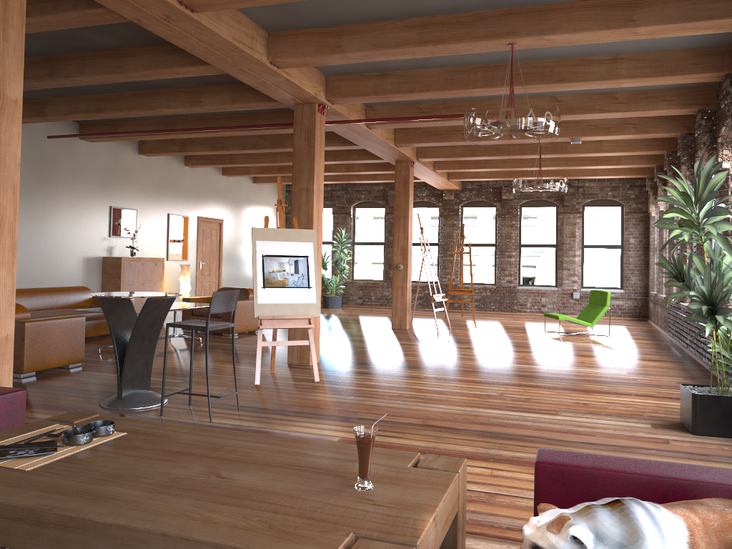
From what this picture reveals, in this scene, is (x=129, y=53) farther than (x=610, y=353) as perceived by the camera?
No

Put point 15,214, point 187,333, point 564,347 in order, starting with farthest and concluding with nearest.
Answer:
1. point 187,333
2. point 564,347
3. point 15,214

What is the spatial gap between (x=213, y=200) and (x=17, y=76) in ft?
35.6

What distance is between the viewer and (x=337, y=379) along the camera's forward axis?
6.61m

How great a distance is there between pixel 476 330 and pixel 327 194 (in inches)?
279

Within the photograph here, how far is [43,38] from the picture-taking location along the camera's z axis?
6.32 m

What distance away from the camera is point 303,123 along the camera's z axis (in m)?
7.49

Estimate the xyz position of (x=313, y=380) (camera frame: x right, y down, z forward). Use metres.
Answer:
(-0.54, 1.39, 6.50)

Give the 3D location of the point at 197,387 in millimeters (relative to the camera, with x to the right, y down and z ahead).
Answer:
(-1608, 1355, 6047)

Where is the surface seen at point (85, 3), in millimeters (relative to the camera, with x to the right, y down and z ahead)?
(-2162, -1859, 4880)

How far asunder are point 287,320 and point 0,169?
3.50 m

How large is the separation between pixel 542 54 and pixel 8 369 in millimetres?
5494

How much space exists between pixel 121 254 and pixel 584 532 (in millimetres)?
10994

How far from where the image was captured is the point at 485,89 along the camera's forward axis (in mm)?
6862

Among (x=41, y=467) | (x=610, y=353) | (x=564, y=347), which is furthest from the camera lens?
(x=564, y=347)

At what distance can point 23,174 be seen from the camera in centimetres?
935

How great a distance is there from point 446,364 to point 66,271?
6.37 meters

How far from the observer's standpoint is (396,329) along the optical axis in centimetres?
1148

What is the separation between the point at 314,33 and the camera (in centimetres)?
587

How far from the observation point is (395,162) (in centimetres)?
1170

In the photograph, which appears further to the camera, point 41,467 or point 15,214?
point 15,214

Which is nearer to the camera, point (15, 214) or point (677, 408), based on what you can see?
point (15, 214)

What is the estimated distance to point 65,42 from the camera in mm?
6431
